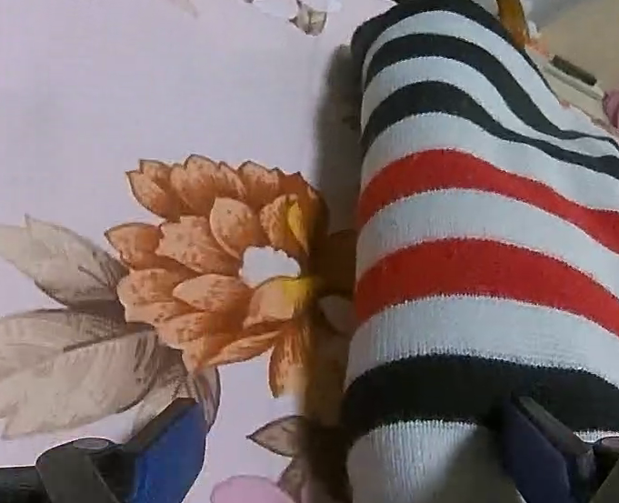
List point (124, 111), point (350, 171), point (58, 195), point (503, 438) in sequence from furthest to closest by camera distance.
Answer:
point (350, 171)
point (124, 111)
point (58, 195)
point (503, 438)

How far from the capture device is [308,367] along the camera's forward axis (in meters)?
0.191

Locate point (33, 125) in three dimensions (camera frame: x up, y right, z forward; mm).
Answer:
(39, -85, 197)

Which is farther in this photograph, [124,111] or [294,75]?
[294,75]

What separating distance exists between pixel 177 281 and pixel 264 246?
0.115 feet

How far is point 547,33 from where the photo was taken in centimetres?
156.3

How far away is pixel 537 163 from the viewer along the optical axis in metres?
0.207

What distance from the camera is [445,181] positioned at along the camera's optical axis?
19.0cm

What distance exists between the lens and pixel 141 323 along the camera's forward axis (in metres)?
0.174

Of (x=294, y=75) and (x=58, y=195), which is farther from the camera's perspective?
(x=294, y=75)

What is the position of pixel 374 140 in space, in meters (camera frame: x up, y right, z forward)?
(0.036, 0.021, 0.217)

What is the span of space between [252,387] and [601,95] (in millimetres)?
1670

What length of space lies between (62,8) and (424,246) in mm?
173

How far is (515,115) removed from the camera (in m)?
0.221

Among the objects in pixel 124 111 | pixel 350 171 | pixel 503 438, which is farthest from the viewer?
pixel 350 171

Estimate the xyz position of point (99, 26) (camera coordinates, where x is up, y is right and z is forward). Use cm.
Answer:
(8.7, -8.2, 24.8)

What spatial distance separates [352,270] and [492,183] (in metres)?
0.057

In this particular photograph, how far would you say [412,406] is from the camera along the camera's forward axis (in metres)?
0.140

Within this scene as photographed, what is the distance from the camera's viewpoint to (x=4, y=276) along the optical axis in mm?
161

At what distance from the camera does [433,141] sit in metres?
0.203

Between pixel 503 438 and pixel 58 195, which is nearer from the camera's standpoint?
pixel 503 438

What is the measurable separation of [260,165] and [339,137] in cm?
4.5

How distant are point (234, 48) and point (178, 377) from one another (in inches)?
6.39
